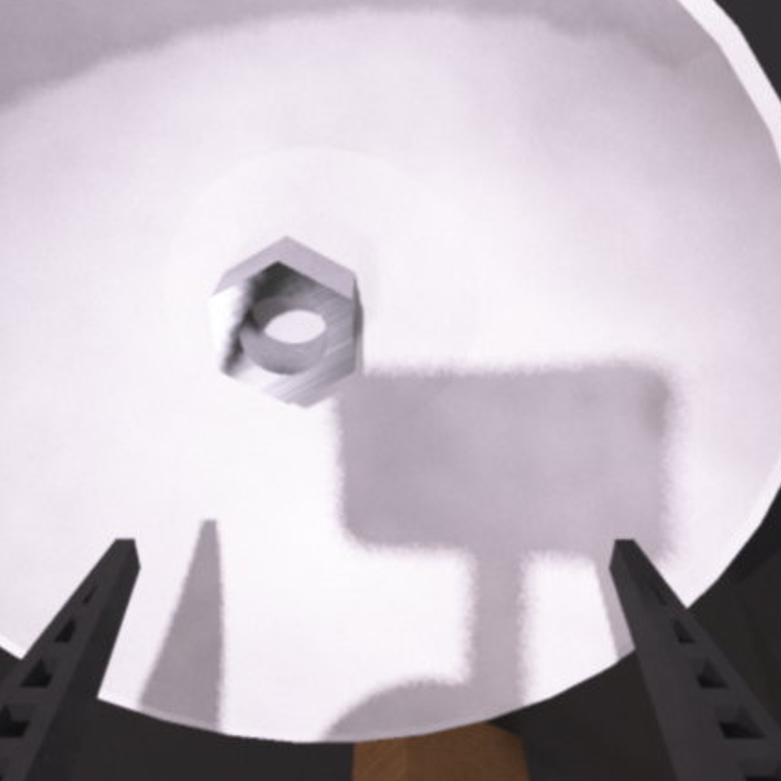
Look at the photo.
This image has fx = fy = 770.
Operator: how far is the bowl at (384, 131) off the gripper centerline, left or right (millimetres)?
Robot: 2 mm right or so.
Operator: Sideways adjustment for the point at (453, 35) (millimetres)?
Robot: 15 mm right or so.
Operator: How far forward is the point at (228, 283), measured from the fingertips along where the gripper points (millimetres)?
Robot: The point at (228, 283) is 47 mm ahead.
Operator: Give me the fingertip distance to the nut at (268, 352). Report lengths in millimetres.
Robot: I estimate 60 mm.
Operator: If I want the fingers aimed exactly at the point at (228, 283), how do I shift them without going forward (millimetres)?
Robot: Needs 34 mm left and 39 mm up to point at the point at (228, 283).
